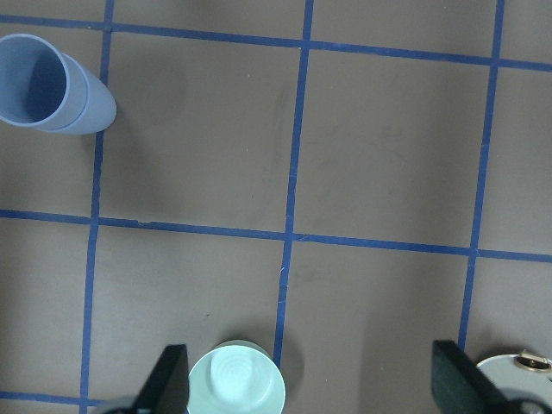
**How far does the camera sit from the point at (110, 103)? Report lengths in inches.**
Around 18.3 in.

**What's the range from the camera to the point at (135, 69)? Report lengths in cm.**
That's 48.9 cm.

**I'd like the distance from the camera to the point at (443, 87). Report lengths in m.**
Estimated at 0.494 m.

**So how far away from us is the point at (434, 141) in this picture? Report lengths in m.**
Maybe 0.498 m.

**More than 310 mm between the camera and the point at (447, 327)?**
yes

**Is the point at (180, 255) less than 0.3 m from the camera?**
no

